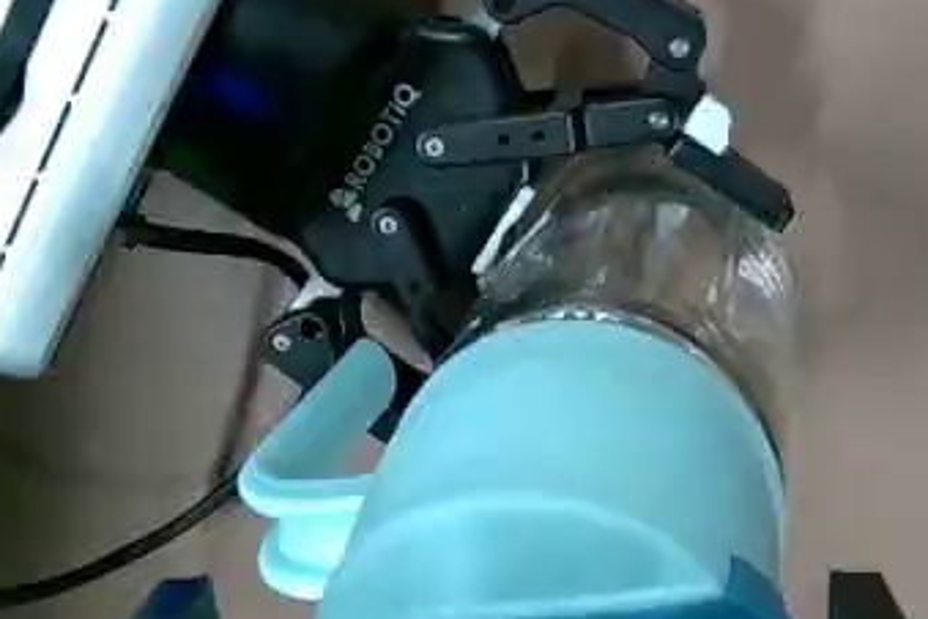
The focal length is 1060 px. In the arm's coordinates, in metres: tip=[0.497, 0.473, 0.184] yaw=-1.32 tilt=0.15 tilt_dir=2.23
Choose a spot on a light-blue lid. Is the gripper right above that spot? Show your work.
Light-blue lid: pixel (546, 609)
Spot straight below the gripper: (531, 586)
Error right in the image ≈ 0.007 m
Error up in the image ≈ 0.013 m, after correcting for the viewing angle (in raw pixels, the point is below the landing spot)
Image right, in the arm's axes = (cos(yaw), sin(yaw)) = (cos(-1.32), sin(-1.32)) = (0.248, -0.969)
Image up, in the arm's axes = (-sin(yaw), cos(yaw)) = (0.969, 0.248)
Move = error right · image right + error up · image up = 0.007 · (0.248, -0.969) + 0.013 · (0.969, 0.248) = (0.014, -0.004) m
New position = tip + move = (0.497, 0.473) + (0.014, -0.004) = (0.511, 0.469) m
Length of the move = √(0.014² + (-0.004)²) = 0.015 m
Lined up (within 0.02 m)? 0.015 < 0.02, so yes
